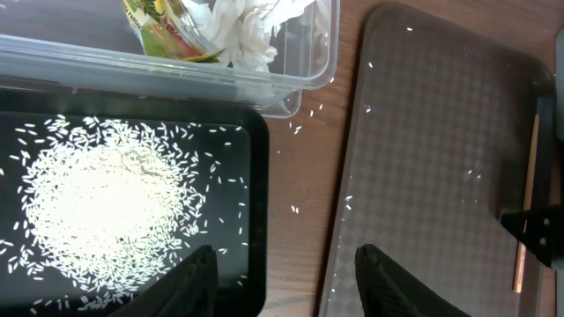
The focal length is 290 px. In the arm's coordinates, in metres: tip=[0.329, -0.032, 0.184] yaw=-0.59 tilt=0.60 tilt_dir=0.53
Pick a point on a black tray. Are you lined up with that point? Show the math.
Black tray: pixel (26, 108)
Spot straight below the gripper: (227, 208)
Gap right in the image ~ -0.166 m
Gap up in the image ~ 0.084 m
Image right, in the arm's axes = (cos(yaw), sin(yaw)) = (cos(-0.59), sin(-0.59)) = (0.831, -0.556)
Image up, in the arm's axes = (-sin(yaw), cos(yaw)) = (0.556, 0.831)
Move = gap right * image right + gap up * image up = -0.166 * (0.831, -0.556) + 0.084 * (0.556, 0.831) = (-0.091, 0.162) m
New position = tip + move = (0.329, -0.032) + (-0.091, 0.162) = (0.238, 0.130) m
Distance to move = sqrt((-0.091)**2 + 0.162**2) = 0.186 m
Lined up (within 0.02 m)? 0.186 >= 0.02, so no
